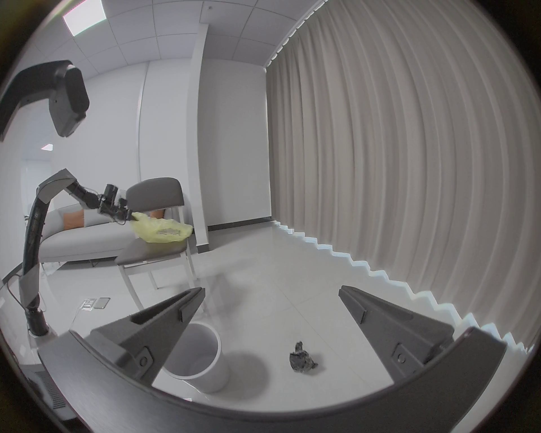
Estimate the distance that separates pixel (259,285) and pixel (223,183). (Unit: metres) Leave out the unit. 1.66
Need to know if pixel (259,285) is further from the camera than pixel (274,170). no
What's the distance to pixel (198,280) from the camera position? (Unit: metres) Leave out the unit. 1.04
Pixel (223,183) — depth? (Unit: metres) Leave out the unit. 2.15
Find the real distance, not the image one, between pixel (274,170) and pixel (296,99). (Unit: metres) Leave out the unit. 1.07
